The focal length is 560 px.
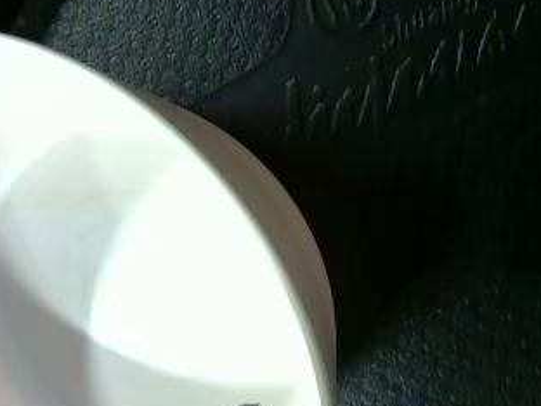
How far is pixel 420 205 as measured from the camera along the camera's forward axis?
11.6 centimetres

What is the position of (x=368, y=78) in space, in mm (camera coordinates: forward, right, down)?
(114, 20, -25)

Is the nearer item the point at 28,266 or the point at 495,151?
the point at 495,151

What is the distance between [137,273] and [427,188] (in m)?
0.072

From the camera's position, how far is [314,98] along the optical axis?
0.119m

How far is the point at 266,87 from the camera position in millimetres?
122

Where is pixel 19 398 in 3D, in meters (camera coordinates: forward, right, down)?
(0.148, -0.063, 0.050)

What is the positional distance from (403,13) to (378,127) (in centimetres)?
2.3

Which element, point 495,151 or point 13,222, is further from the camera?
point 13,222

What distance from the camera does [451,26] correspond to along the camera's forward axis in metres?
0.106

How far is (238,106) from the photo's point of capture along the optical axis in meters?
0.126

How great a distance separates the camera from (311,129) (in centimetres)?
12.1

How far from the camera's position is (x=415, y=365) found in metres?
0.125

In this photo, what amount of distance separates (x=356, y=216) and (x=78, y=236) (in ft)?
0.220

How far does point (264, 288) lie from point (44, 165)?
0.189 ft

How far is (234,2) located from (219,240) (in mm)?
51

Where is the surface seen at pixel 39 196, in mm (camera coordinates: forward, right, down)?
(139, -54, -1)

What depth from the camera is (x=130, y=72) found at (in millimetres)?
133

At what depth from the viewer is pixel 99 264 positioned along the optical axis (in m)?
0.142

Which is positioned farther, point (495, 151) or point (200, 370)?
point (200, 370)

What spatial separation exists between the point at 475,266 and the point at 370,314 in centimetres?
2.7
